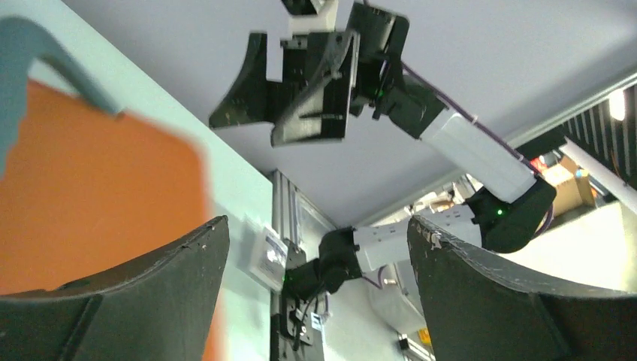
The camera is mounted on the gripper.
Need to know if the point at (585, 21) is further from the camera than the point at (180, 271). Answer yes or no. yes
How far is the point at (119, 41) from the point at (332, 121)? 468 mm
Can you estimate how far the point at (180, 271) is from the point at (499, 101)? 798 mm
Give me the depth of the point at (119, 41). 550 mm
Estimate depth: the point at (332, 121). 310 mm
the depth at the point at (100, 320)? 63 mm
